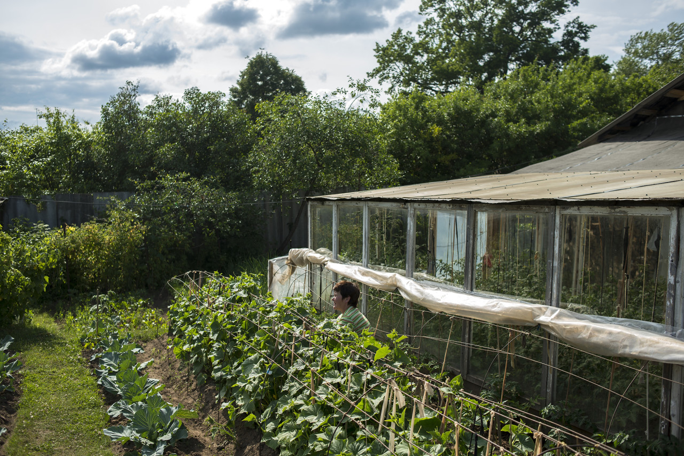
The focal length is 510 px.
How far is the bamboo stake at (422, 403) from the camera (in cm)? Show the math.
Edge pixels: (422, 389), (420, 417)
Actual span ≈ 16.1 cm
Span in the image = √((422 − 420)² + (417 − 389)²) = 28 px
Depth = focal length × actual span / span in the image = 510 × 16.1 / 28 = 293.2 cm
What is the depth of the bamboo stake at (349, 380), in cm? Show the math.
Edge pixels: (350, 363), (348, 396)
Actual span ≈ 21.1 cm
Span in the image = √((350 − 348)² + (396 − 363)²) = 33 px
Depth = focal length × actual span / span in the image = 510 × 21.1 / 33 = 326.1 cm
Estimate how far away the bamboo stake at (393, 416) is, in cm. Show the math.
Edge pixels: (394, 387), (391, 452)
Actual span ≈ 37.3 cm
Span in the image = √((394 − 391)² + (452 − 387)²) = 65 px
Depth = focal length × actual span / span in the image = 510 × 37.3 / 65 = 292.7 cm
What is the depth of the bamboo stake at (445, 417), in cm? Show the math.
Edge pixels: (449, 397), (441, 433)
Actual span ≈ 21.4 cm
Span in the image = √((449 − 441)² + (433 − 397)²) = 37 px
Depth = focal length × actual span / span in the image = 510 × 21.4 / 37 = 295.0 cm
